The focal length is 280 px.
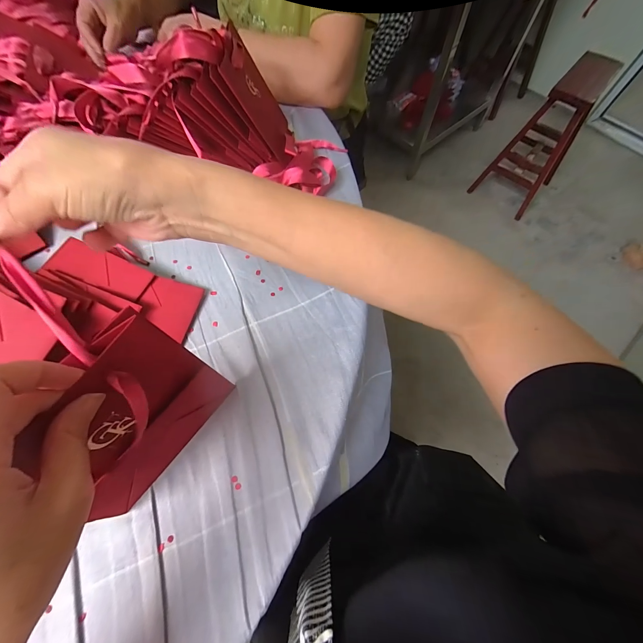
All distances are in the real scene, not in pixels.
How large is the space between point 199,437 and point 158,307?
5.92 inches

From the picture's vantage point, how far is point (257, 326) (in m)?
0.318

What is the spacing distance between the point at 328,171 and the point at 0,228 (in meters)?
0.353

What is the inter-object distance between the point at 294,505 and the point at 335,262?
217mm

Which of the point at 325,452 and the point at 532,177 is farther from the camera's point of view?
the point at 532,177

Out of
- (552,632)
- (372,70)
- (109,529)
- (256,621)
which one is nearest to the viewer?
(552,632)

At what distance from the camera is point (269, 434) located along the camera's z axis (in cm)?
27.1

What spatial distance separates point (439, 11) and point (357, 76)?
6.034 ft

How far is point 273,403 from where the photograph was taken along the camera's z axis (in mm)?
283

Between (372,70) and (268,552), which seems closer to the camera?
(268,552)

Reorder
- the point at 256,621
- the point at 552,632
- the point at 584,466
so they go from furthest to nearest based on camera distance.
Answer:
the point at 256,621
the point at 552,632
the point at 584,466

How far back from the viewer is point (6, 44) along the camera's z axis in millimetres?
399

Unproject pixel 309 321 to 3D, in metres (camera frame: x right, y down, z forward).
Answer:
(-0.014, 0.000, 0.321)

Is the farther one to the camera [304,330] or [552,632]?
[304,330]

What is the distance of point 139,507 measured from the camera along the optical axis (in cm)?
24.6

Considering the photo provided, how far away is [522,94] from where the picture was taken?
180.4 cm

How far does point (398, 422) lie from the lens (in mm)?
1067

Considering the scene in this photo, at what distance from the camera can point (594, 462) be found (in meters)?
0.123

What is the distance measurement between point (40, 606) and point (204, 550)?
139mm

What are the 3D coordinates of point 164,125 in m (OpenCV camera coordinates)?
(-0.193, -0.241, 0.341)

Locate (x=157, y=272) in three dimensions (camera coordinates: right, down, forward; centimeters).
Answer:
(-20.5, -6.2, 34.7)

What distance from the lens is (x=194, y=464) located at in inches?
10.30

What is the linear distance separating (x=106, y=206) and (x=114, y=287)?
0.215 meters
